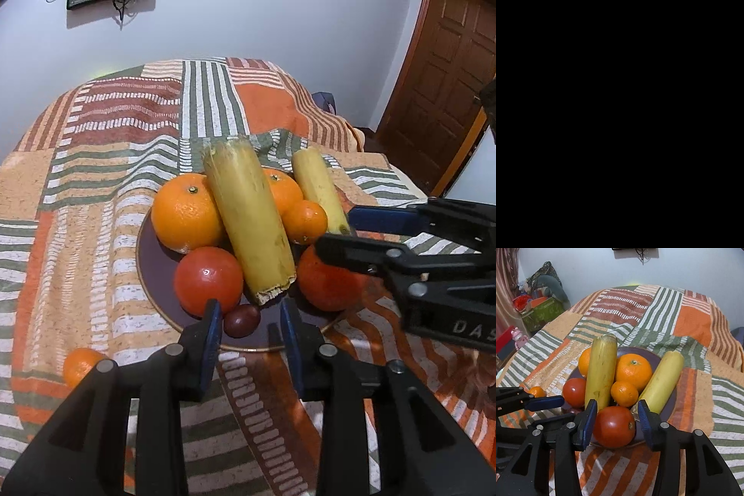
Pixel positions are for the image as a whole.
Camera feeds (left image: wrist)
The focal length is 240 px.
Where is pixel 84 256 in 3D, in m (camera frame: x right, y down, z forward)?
(-0.158, 0.008, 0.186)

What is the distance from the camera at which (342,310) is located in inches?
6.18

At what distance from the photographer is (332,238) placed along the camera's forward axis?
118 millimetres

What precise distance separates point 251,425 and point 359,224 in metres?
0.152

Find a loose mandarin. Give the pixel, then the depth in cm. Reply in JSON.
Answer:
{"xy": [80, 366], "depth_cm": 10.7}

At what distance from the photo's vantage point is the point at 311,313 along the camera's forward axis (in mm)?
162

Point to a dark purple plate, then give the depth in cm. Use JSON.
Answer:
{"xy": [154, 267], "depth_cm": 17.3}

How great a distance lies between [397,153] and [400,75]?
0.732 meters

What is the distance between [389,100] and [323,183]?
7.014 feet

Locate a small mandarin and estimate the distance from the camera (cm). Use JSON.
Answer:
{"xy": [304, 222], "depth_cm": 15.9}

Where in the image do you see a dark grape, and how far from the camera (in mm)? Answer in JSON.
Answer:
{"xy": [241, 319], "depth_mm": 145}

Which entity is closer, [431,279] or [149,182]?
[431,279]

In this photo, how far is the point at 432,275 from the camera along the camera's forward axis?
0.073 metres

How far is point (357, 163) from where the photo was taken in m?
0.304

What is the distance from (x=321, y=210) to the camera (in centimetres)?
16.3

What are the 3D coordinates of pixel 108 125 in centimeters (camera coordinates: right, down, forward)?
(-20.5, -17.9, 26.4)

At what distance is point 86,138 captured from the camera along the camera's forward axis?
246 mm

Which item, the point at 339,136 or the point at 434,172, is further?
the point at 434,172

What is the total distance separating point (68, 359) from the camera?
0.359ft

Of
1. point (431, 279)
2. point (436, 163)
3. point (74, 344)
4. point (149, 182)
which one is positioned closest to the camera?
point (431, 279)

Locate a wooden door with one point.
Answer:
(453, 84)

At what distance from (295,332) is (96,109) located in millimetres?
398
